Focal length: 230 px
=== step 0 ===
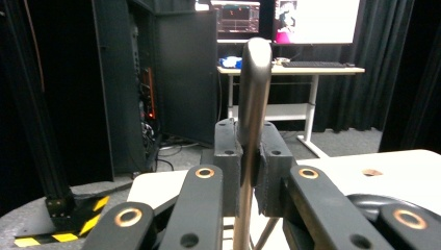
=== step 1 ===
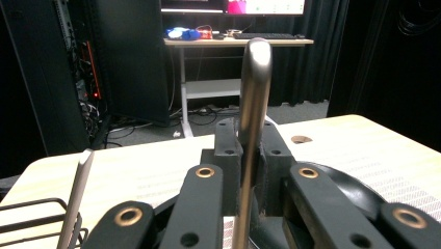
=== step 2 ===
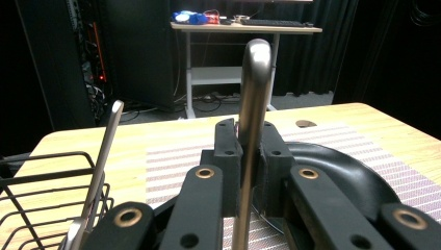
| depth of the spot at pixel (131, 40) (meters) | 1.6 |
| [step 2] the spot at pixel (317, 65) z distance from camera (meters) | 2.3 |
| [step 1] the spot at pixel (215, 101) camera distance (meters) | 2.2 |
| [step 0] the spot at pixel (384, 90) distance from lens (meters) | 2.2 |
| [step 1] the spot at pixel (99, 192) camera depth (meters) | 0.4 |
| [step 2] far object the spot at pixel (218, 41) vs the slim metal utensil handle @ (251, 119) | spot at pixel (218, 41) |
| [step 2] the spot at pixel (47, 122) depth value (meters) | 1.1 |
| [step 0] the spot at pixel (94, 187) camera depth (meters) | 1.4 |
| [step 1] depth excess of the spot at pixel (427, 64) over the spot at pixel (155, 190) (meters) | 0.7 |
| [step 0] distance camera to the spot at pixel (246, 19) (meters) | 1.6 |
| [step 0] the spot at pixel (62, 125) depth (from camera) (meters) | 1.2 |
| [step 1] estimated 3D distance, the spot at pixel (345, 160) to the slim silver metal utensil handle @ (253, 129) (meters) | 0.4 |
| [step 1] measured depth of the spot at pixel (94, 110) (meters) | 1.6 |
